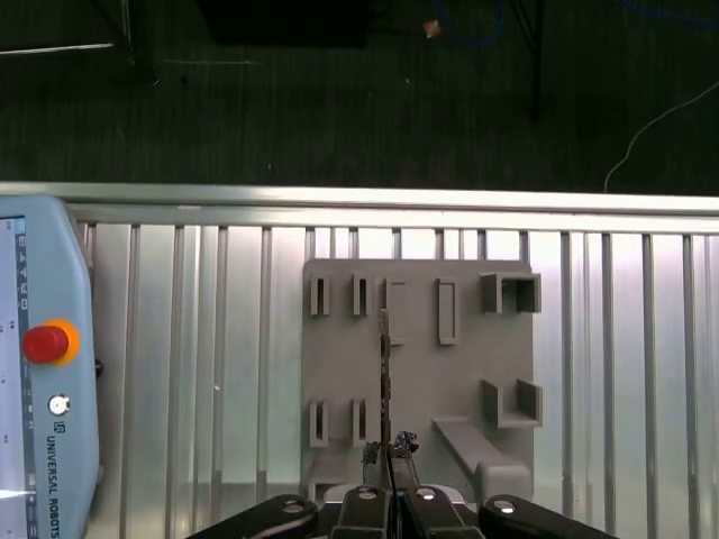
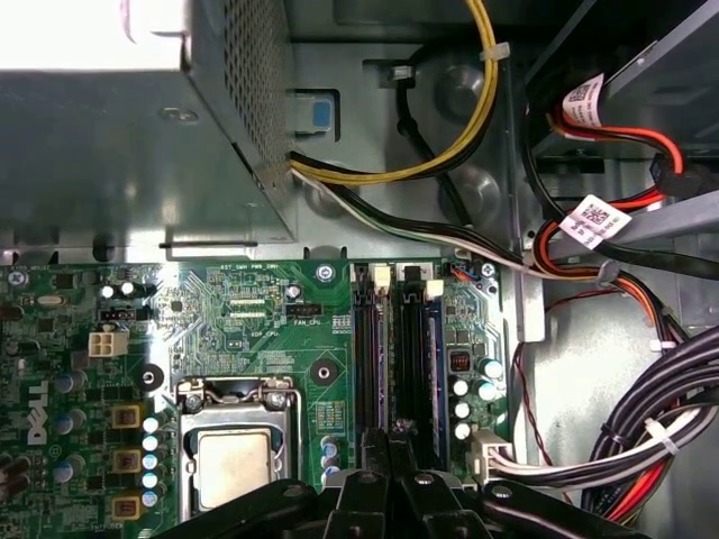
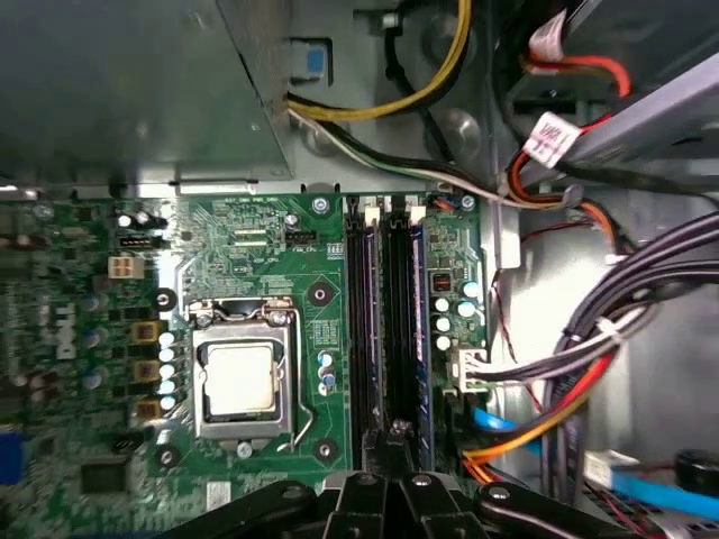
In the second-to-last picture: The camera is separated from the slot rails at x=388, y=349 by 0.19 m.
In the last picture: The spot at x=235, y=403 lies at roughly 0.21 m from the camera.
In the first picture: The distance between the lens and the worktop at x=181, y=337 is 0.40 m.
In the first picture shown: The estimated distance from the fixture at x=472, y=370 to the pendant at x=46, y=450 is 0.36 m.
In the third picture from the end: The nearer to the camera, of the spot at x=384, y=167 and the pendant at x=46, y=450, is the pendant at x=46, y=450.
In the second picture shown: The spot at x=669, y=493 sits 0.22 m from the camera.
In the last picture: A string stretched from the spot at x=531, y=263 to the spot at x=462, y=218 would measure 0.05 m.
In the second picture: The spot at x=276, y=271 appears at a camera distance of 0.20 m.
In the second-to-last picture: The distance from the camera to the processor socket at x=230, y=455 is 0.18 m.
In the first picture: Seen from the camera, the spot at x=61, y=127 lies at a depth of 1.21 m.
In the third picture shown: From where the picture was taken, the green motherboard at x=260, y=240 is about 0.22 m away.
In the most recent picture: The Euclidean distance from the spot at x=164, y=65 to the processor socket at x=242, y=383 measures 0.14 m.
